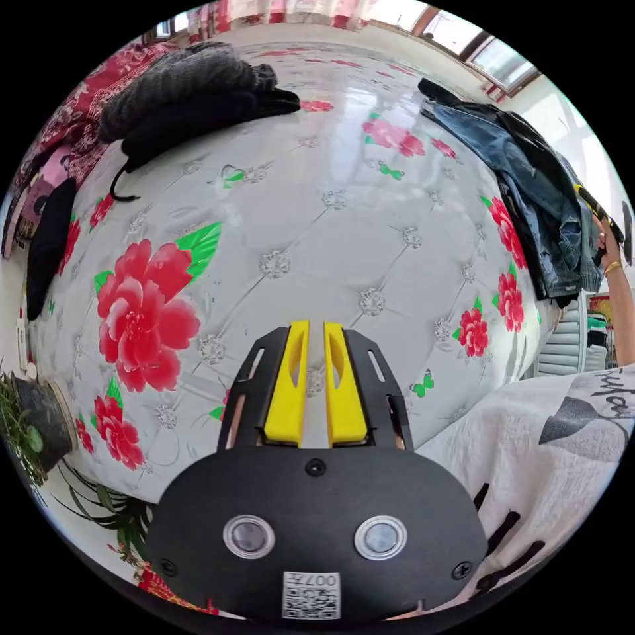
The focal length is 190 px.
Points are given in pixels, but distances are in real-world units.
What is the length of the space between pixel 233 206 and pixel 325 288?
146 millimetres

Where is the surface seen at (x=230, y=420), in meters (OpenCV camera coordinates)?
(-0.035, 0.039, 0.062)

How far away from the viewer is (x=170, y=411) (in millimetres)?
155

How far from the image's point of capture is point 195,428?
158 mm

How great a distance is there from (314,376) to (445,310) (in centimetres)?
18.6

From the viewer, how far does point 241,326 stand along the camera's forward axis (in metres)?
0.173

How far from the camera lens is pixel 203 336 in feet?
0.546

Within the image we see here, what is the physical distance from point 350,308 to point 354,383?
11.9 cm

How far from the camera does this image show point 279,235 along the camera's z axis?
185mm

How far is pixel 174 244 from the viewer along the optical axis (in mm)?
165

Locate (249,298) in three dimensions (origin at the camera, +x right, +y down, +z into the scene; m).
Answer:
(-0.070, -0.023, 0.176)

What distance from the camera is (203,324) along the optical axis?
6.58 inches

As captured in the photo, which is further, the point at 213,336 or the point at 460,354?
the point at 460,354

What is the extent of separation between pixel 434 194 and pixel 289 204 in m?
0.237

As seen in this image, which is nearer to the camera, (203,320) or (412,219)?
(203,320)

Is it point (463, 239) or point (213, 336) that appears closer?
point (213, 336)

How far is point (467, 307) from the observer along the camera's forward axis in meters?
0.219

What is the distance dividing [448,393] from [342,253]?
0.736 ft

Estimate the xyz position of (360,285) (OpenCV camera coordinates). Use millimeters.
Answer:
(44, -39, 194)

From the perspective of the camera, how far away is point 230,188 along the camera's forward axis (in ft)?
0.588

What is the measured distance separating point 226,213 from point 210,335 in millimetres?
138
